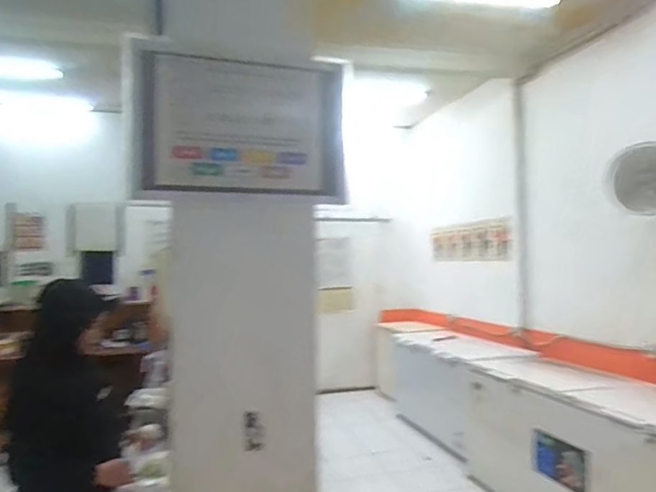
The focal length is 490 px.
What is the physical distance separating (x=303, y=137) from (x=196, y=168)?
0.168 m

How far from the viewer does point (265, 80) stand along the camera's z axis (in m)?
0.703

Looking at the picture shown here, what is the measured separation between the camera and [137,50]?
2.155 feet

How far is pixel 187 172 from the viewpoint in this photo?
660 millimetres

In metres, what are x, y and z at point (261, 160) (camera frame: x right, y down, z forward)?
(-0.097, -0.124, 0.713)

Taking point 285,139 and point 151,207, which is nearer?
point 151,207

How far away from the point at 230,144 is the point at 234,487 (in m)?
0.472

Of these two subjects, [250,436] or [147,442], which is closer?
[250,436]

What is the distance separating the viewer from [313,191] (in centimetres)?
71.8

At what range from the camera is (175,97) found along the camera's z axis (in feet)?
2.148

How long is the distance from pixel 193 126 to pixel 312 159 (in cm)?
17.2

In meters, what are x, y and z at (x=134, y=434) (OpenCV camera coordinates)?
(-0.743, 0.724, 1.890)

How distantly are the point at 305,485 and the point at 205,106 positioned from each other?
1.820 ft

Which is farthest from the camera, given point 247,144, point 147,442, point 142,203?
point 147,442

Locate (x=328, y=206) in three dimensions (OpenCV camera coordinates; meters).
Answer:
(0.001, -0.058, 0.715)

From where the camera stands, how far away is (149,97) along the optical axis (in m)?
0.642

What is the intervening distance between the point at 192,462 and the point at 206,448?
2.6 centimetres

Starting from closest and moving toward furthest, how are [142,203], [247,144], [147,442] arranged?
[142,203] < [247,144] < [147,442]

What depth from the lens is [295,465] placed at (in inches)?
27.63

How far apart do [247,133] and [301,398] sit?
0.384 meters

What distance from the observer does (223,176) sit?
0.692 meters

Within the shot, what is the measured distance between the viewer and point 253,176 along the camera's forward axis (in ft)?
2.313

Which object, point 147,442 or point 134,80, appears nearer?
point 134,80
